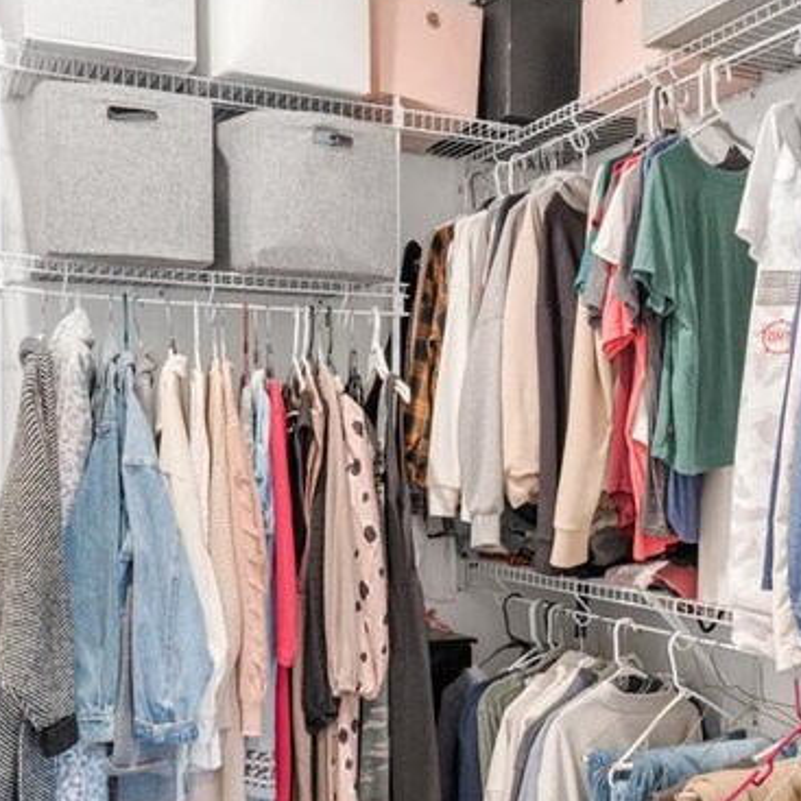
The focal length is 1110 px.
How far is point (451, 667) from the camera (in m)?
2.746
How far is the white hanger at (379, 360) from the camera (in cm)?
253.9
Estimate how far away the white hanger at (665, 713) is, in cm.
223.6
